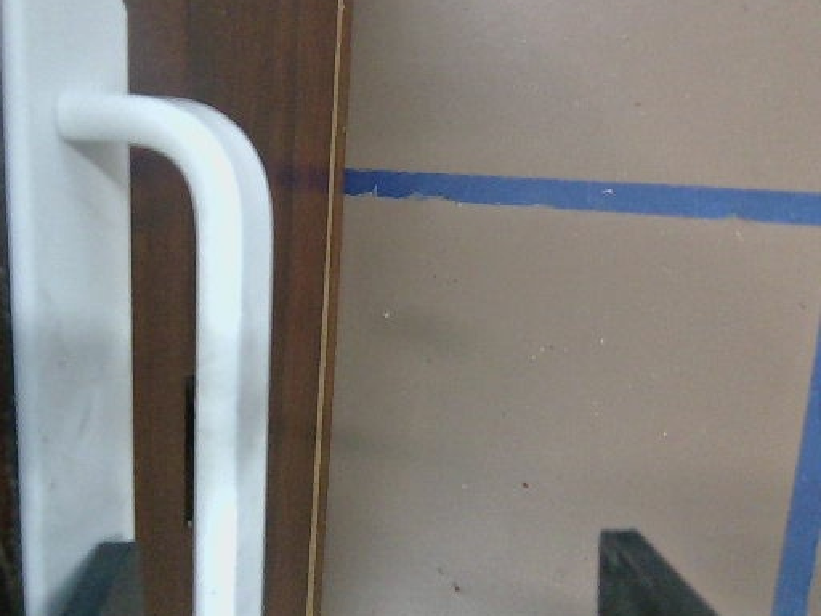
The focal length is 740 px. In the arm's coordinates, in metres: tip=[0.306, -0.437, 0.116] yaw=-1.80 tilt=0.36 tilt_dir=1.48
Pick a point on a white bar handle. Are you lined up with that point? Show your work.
White bar handle: pixel (230, 376)
Spot straight below the gripper: (458, 395)
Error right in the image ~ -0.008 m
Error up in the image ~ 0.051 m
Image right, in the arm's axes = (cos(yaw), sin(yaw)) = (cos(-1.80), sin(-1.80)) = (-0.227, -0.974)
Image up, in the arm's axes = (-sin(yaw), cos(yaw)) = (0.974, -0.227)
Move = error right * image right + error up * image up = -0.008 * (-0.227, -0.974) + 0.051 * (0.974, -0.227) = (0.051, -0.004) m
New position = tip + move = (0.306, -0.437) + (0.051, -0.004) = (0.357, -0.441) m
Distance to move = sqrt(0.051**2 + (-0.004)**2) = 0.051 m
Lined up (within 0.02 m)? 0.051 >= 0.02, so no
